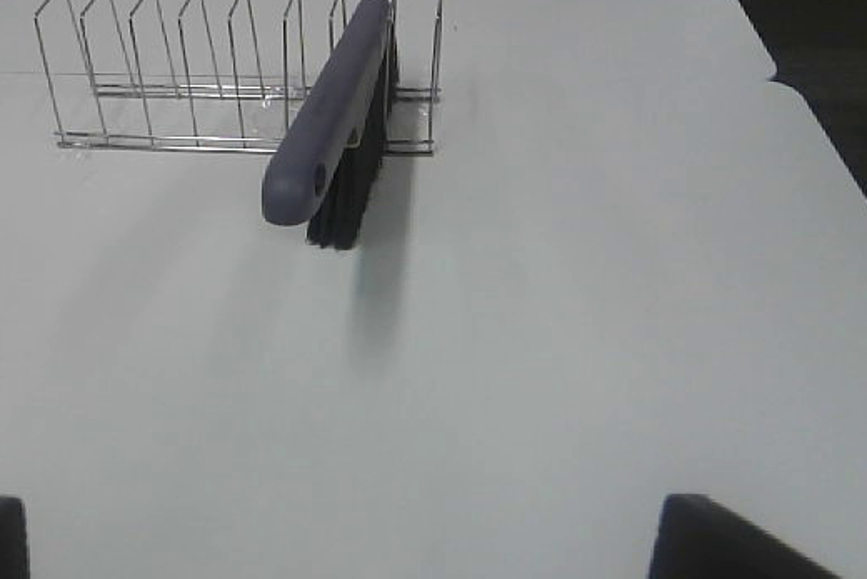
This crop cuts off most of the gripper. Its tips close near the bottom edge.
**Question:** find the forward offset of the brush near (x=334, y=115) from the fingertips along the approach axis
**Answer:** 36.9 cm

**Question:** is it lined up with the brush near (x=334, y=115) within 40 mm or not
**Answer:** Yes

